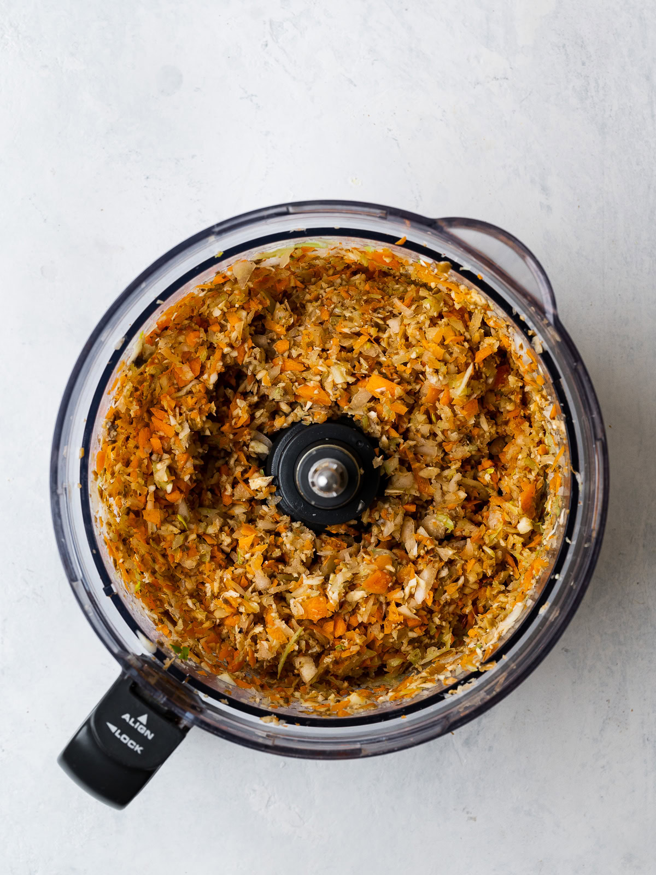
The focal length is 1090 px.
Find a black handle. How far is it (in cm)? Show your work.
Position in the image: (120, 745)
Edges: (85, 788), (153, 704)
Size in the image = √((153 - 85)² + (788 - 704)²) = 108 px
Real size ≈ 3.4 cm
Depth = focal length × real size / size in the image = 1090 × 3.4 / 108 = 34.3 cm
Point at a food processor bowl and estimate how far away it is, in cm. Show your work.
Position in the image: (221, 704)
Edges: (86, 787), (519, 244)
Size in the image = √((519 - 86)² + (787 - 244)²) = 695 px
Real size ≈ 23.8 cm
Depth = focal length × real size / size in the image = 1090 × 23.8 / 695 = 37.3 cm
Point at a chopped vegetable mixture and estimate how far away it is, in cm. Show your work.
Position in the image: (365, 566)
Edges: (197, 671), (466, 286)
Size in the image = √((466 - 197)² + (671 - 286)²) = 470 px
Real size ≈ 16.9 cm
Depth = focal length × real size / size in the image = 1090 × 16.9 / 470 = 39.2 cm
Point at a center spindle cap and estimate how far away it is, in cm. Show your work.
Position in the image: (323, 472)
Edges: (269, 453), (376, 491)
Size in the image = √((376 - 269)² + (491 - 453)²) = 114 px
Real size ≈ 4.2 cm
Depth = focal length × real size / size in the image = 1090 × 4.2 / 114 = 40.2 cm
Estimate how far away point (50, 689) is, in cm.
42.8
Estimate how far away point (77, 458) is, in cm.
37.9
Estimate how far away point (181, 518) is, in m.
0.391
